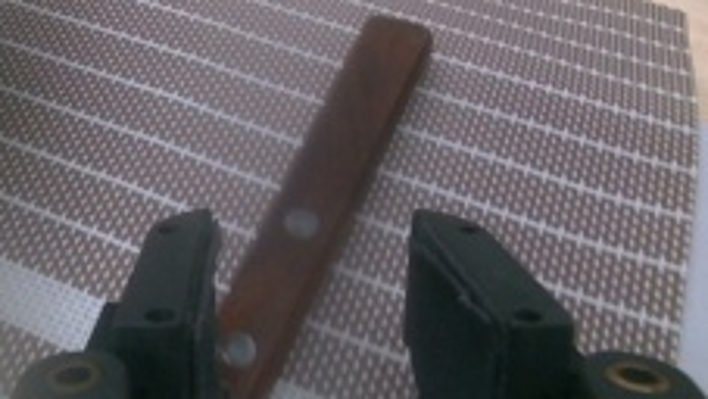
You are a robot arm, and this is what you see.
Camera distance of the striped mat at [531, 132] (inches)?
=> Approximately 6.0 inches.
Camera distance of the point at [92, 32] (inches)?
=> Approximately 6.1 inches.
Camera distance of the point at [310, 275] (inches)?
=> Approximately 4.6 inches.
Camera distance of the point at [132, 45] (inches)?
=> Approximately 6.1 inches.
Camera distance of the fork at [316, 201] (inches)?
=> Approximately 4.9 inches.
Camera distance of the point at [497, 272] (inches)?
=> Approximately 3.3 inches.
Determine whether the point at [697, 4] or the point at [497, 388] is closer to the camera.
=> The point at [497, 388].
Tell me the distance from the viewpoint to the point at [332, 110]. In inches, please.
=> Approximately 5.4 inches.
